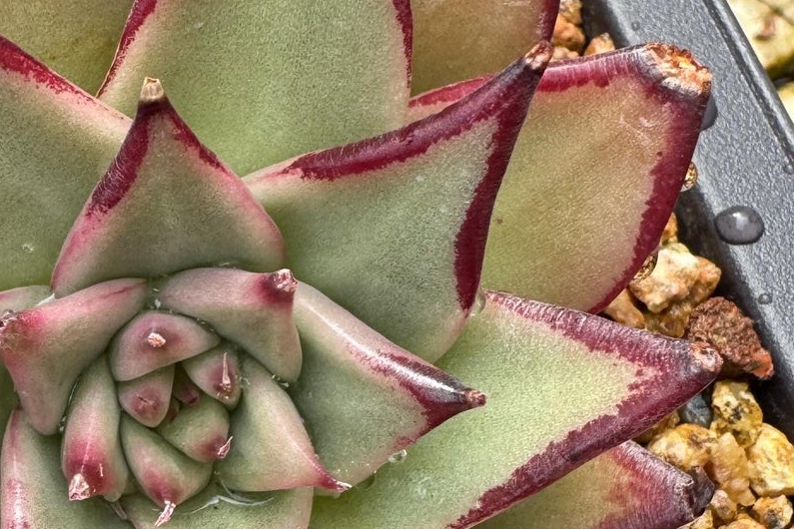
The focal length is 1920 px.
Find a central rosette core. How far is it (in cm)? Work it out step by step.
Pixel: (167, 387)
Edges: (2, 355), (297, 410)
Apparent size = sqrt((297 - 2)**2 + (410 - 355)**2) = 300 px
True size ~ 2.0 cm
Distance = focal length * true size / apparent size = 1920 * 2.0 / 300 = 12.8 cm
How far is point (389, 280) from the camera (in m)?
0.129
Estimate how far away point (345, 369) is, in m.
0.127
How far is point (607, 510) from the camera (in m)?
0.139
